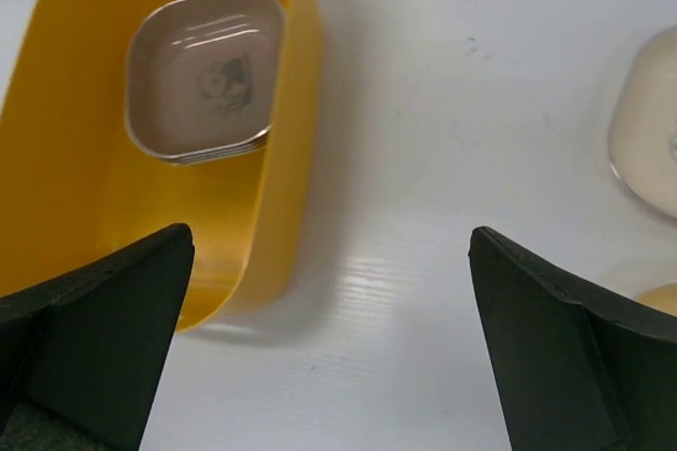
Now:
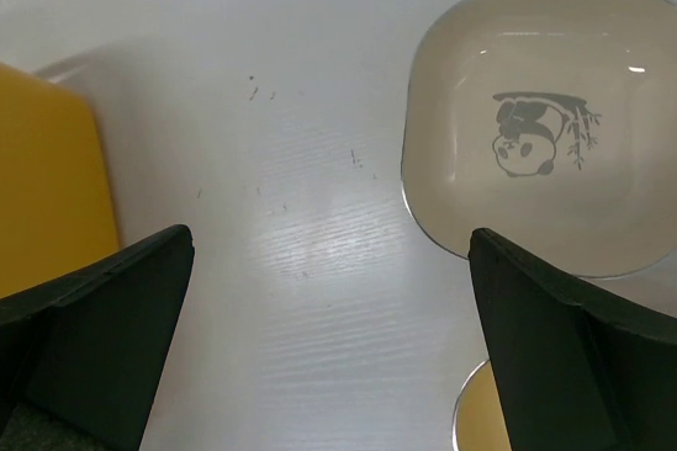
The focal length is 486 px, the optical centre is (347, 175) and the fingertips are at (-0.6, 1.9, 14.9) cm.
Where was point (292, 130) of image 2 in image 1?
[498, 87]
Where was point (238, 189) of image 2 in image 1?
[437, 120]
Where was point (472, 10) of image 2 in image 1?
out of view
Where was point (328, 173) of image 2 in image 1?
[522, 126]
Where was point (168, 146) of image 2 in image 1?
[380, 71]
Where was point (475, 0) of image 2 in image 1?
out of view
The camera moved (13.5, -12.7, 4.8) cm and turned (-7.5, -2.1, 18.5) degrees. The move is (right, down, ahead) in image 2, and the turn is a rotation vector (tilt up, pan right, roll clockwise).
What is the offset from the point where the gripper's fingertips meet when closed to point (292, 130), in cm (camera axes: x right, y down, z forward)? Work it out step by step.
In image 1: (498, 87)
Lens distortion: small
Without the rotation = (498, 87) rotated by (7.5, 2.1, -18.5) degrees = (476, -30)
Disparity in x = 476 - 292 = 184 px
Pixels from centre = 476 - 347 = 129 px
Depth = (focal length × move right - pixels from centre × move ahead) / disparity = (486 × 13.5 - 129 × 4.8) / 184 = (6561 - 619.2) / 184 = 5941.8 / 184 = 32.3 cm
Right of the camera = (x - centre x) × depth / focal length = (292 - 347) × 32.3 / 486 = -3.7 cm
Down from the camera = (y - centre y) × depth / focal length = (130 - 175) × 32.3 / 486 = -3.0 cm
Offset = (right, down, depth) - fingertips = (-3.7, -3.0, 32.3) - (-0.6, 1.9, 14.9) = (-3.1, -4.9, 17.4) cm
If I closed now, would that point be between the fingertips? no
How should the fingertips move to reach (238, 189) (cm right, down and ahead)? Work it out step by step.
In image 1: (437, 120)
Lens distortion: small
Without the rotation = (437, 120) rotated by (7.5, 2.1, -18.5) degrees = (425, 25)
Disparity in x = 425 - 238 = 187 px
Pixels from centre = 425 - 347 = 78 px
Depth = (focal length × move right - pixels from centre × move ahead) / disparity = (486 × 13.5 - 78 × 4.8) / 187 = (6561 - 374.4) / 187 = 6186.6 / 187 = 33.1 cm
Right of the camera = (x - centre x) × depth / focal length = (238 - 347) × 33.1 / 486 = -7.4 cm
Down from the camera = (y - centre y) × depth / focal length = (189 - 175) × 33.1 / 486 = 1.0 cm
Offset = (right, down, depth) - fingertips = (-7.4, 1.0, 33.1) - (-0.6, 1.9, 14.9) = (-6.8, -0.9, 18.2) cm
If I closed now, would that point be between the fingertips? no
